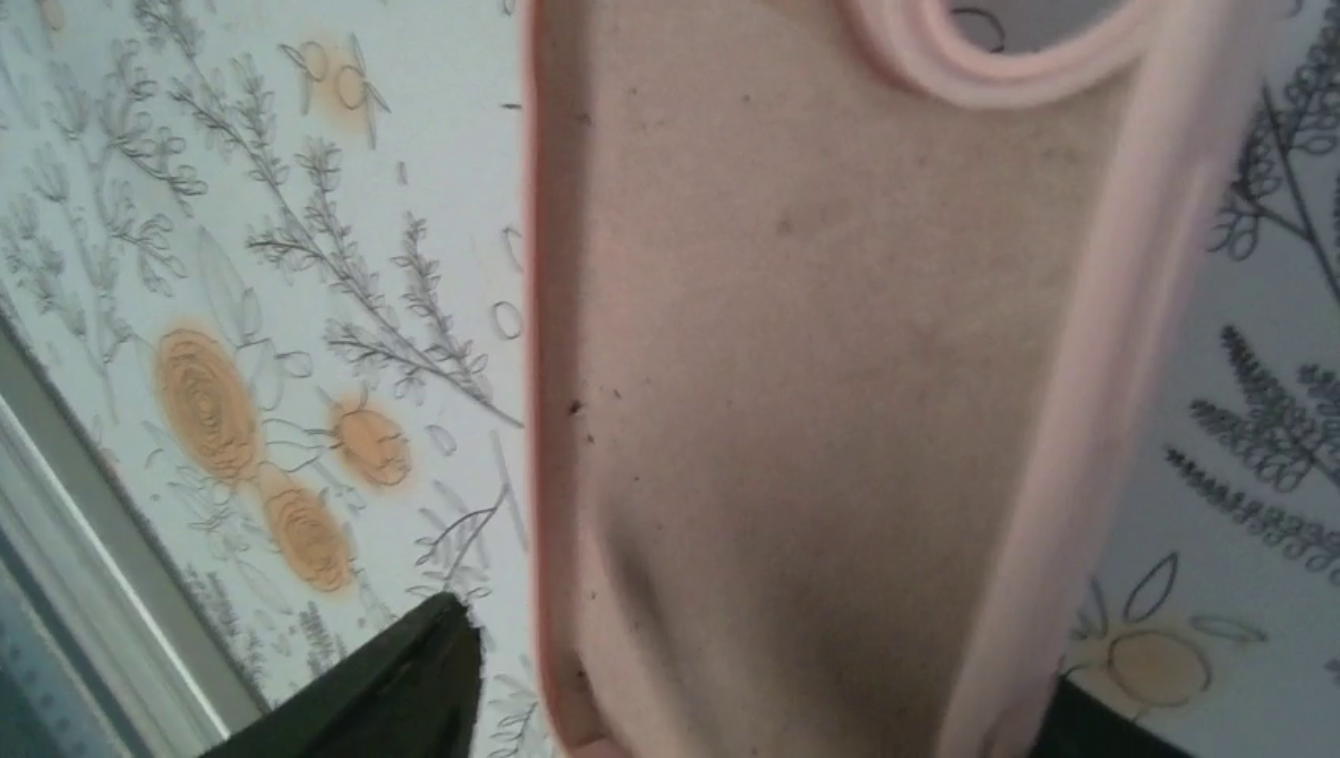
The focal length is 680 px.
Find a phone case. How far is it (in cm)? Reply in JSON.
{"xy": [868, 217], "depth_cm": 8.2}
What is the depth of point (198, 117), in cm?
13.2
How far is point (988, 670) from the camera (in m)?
0.068
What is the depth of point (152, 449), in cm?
18.0
